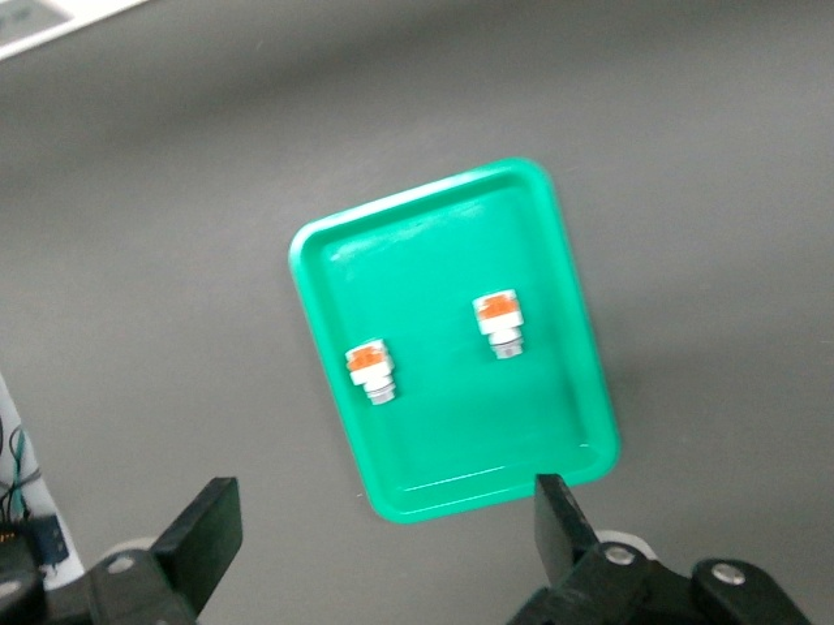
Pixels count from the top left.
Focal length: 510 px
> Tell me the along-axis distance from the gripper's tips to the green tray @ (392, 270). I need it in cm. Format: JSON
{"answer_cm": 36.9}
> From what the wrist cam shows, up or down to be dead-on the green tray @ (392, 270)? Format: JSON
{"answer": "up"}
